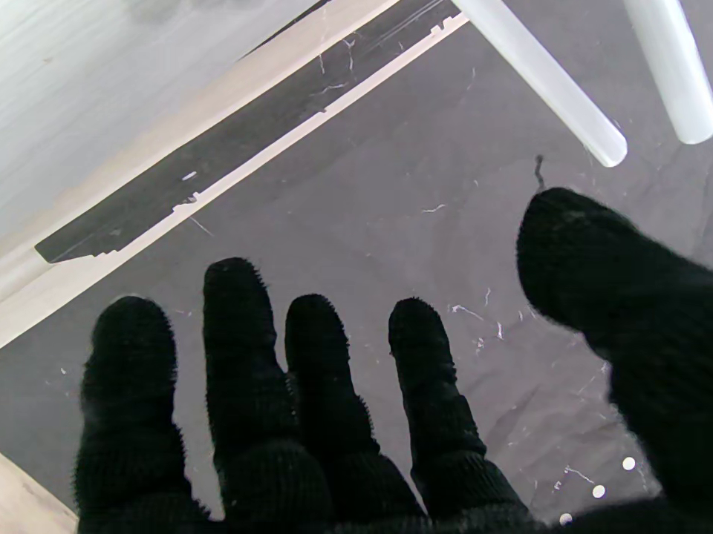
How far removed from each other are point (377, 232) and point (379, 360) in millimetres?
144

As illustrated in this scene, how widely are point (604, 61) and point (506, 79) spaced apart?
135 millimetres

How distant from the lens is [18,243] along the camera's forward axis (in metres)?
0.39

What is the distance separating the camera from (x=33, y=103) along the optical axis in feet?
0.81

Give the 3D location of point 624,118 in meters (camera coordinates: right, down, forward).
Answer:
(0.334, -0.185, 0.477)

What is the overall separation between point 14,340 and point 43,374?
0.04 m

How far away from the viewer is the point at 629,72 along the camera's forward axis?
1.562 feet

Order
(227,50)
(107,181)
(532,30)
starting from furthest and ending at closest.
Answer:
(532,30), (107,181), (227,50)

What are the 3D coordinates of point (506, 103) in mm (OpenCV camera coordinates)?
(174, -190, 457)

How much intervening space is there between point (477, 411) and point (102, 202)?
0.46 m

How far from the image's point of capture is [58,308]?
420mm

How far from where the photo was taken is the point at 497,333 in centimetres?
46.9

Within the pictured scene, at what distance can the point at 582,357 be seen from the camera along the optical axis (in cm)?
48.4

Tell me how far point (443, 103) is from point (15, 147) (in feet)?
1.23

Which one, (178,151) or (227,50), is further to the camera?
(178,151)

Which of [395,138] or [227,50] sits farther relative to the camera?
[395,138]

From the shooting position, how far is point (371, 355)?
0.46 m

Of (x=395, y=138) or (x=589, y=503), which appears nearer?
(x=395, y=138)

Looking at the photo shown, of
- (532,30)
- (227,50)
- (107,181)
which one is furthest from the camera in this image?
(532,30)

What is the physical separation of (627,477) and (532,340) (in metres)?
0.24

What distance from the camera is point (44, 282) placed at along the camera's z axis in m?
0.42

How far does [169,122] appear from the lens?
15.49 inches

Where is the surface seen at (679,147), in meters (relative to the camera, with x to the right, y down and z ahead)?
(0.420, -0.155, 0.490)
